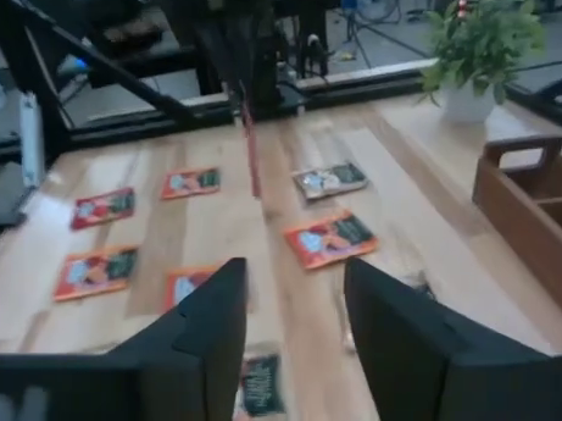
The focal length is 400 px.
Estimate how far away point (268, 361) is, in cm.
28.1
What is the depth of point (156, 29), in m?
0.301
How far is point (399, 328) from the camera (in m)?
0.073
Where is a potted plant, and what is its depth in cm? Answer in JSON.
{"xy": [485, 32], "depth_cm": 47.4}
